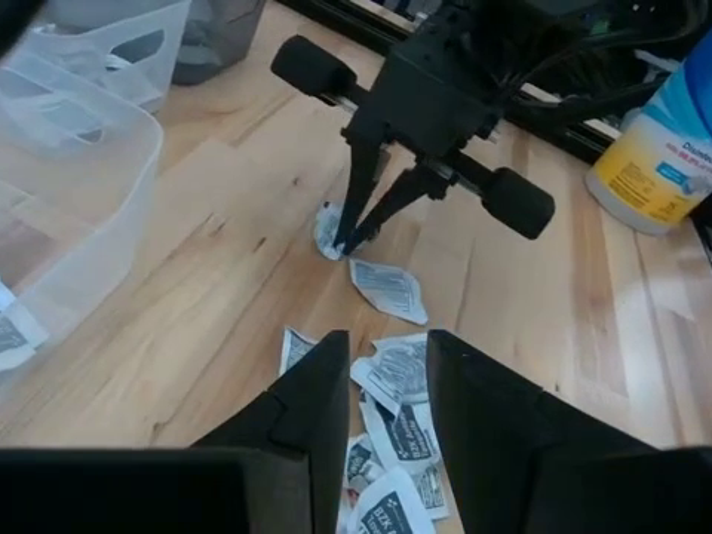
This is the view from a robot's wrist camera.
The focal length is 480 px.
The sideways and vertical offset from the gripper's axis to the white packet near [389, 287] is 16 millimetres right and 61 millimetres down.
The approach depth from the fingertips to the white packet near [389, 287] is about 194 millimetres.
